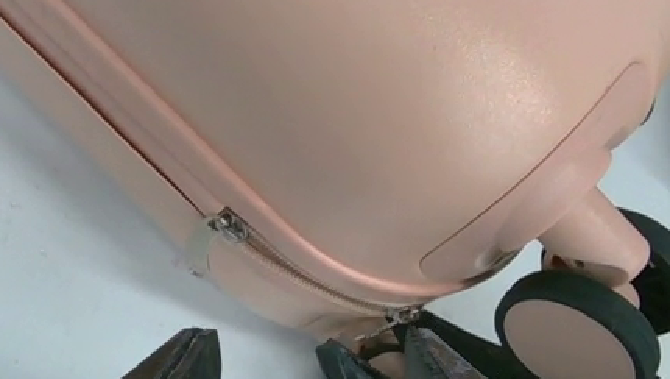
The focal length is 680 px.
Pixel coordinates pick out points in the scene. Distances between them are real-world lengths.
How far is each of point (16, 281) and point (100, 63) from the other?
14.2cm

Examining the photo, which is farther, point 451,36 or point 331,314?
point 331,314

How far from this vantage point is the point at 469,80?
0.200m

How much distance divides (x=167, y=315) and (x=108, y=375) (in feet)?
0.145

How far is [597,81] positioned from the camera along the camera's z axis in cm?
21.0

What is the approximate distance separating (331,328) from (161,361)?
20.8cm

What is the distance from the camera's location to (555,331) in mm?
226

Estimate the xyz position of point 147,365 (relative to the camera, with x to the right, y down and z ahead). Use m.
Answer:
(-0.032, 0.030, 0.108)

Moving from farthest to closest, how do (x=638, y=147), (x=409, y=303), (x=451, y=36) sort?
(x=638, y=147) → (x=409, y=303) → (x=451, y=36)

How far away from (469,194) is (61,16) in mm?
165

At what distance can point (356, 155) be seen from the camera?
0.709 feet

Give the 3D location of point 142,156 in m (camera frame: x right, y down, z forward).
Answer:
(-0.083, -0.013, 0.281)

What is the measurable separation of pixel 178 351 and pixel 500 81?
128 millimetres

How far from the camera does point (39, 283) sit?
1.098 feet

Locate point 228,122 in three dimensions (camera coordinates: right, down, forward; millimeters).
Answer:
(-39, -23, 237)

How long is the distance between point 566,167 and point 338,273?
0.092m

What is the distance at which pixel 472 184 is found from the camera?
20.7 centimetres

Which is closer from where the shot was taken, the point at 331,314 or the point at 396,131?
the point at 396,131

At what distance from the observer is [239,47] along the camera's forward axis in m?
0.217

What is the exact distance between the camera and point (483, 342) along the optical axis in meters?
0.286

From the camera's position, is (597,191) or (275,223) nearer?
(597,191)

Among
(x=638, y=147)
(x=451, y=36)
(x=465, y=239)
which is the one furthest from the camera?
(x=638, y=147)

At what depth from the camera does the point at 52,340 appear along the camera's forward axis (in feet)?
1.068
